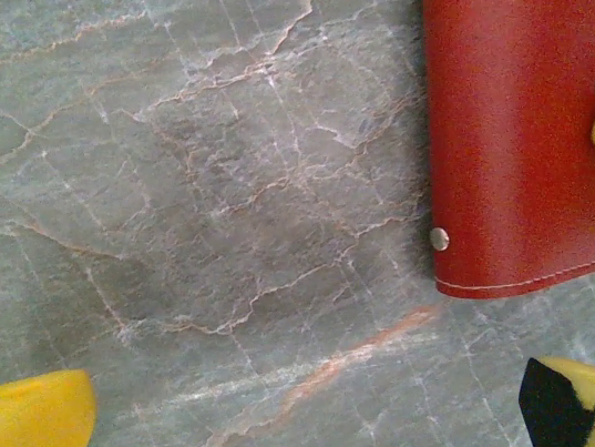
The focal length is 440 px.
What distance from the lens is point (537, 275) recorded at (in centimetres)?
12.0

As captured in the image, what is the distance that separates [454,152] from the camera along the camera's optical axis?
114mm

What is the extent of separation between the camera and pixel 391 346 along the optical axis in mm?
133

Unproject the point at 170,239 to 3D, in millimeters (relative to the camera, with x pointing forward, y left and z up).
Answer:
(113, 33, -4)

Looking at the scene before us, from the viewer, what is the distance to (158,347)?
0.12m

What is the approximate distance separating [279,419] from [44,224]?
3.28 inches

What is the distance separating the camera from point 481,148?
111mm

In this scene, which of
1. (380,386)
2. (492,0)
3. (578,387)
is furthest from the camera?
(380,386)

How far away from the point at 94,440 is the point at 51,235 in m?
0.06

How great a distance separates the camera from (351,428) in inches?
5.28

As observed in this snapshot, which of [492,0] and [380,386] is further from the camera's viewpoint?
[380,386]

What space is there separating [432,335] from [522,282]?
0.03 m

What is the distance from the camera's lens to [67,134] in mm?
104

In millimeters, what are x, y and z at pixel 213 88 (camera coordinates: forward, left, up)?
(110, 21, 34)

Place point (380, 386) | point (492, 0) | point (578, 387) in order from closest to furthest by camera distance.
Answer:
point (578, 387), point (492, 0), point (380, 386)

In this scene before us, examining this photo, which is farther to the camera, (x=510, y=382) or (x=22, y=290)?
(x=510, y=382)

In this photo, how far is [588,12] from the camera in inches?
4.38

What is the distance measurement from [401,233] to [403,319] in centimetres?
2.7

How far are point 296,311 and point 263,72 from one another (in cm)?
6.6

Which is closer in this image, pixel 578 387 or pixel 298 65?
pixel 578 387

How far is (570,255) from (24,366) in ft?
0.49

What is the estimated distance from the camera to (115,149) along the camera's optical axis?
107 mm

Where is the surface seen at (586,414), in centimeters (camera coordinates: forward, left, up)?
(7.3, -4.9, -3.2)
